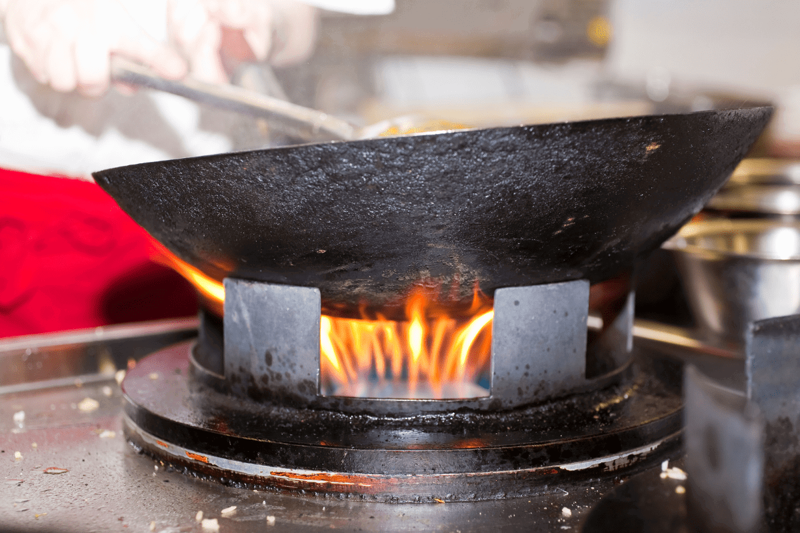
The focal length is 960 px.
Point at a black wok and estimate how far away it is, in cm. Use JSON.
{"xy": [440, 204], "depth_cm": 47.8}
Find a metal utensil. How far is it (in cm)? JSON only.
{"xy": [255, 106], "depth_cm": 67.8}
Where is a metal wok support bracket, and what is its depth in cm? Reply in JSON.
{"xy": [517, 348], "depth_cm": 54.5}
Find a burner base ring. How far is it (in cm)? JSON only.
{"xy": [399, 441], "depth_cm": 53.3}
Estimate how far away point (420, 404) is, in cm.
54.3
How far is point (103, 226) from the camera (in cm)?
84.3
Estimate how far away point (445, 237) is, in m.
0.493
